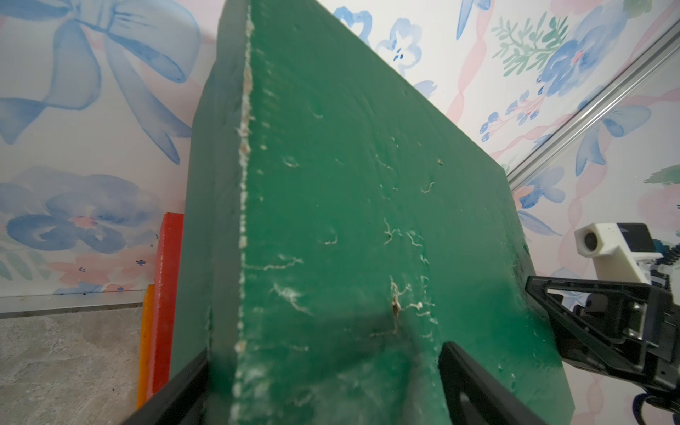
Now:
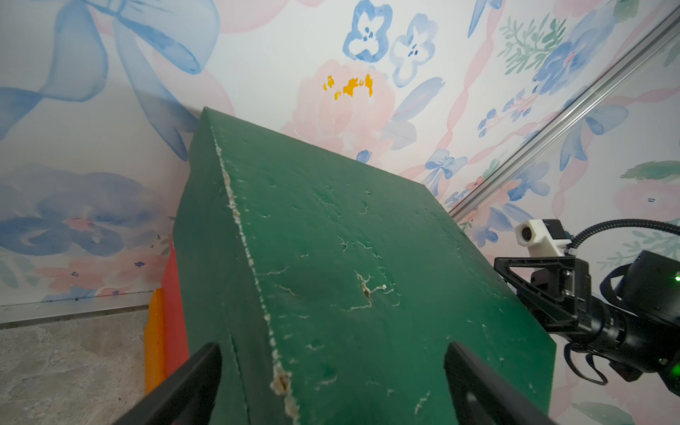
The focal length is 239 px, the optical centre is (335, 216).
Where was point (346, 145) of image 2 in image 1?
hidden
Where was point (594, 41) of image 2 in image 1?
[604, 38]
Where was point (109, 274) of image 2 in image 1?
[114, 271]
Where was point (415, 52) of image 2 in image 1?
[401, 56]
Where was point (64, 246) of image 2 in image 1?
[71, 242]
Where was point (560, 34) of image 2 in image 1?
[562, 32]
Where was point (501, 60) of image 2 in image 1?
[498, 61]
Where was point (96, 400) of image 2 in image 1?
[91, 389]
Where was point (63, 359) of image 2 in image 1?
[66, 348]
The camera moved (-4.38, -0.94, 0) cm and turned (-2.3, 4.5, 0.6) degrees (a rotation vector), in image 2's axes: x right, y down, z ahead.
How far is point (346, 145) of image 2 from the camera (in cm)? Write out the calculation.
Same point in image 1: hidden, so can't triangulate
Estimated depth ≈ 36.3 cm
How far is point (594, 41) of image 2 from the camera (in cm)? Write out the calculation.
Same point in image 1: (604, 38)
Lens distortion: small, but non-square pixels can throw off triangulation
Estimated depth ≈ 43.5 cm
